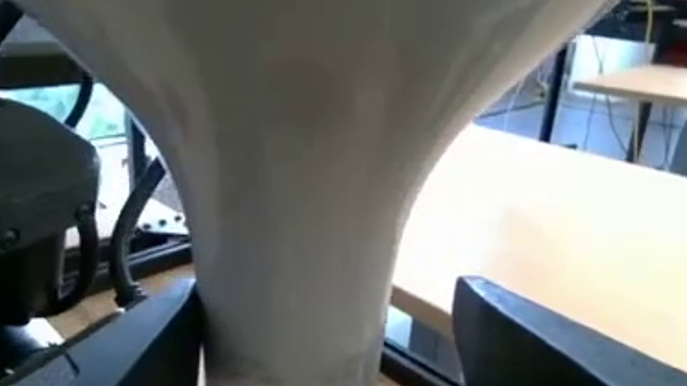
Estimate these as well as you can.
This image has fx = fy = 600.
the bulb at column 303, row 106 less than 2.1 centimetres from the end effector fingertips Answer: no
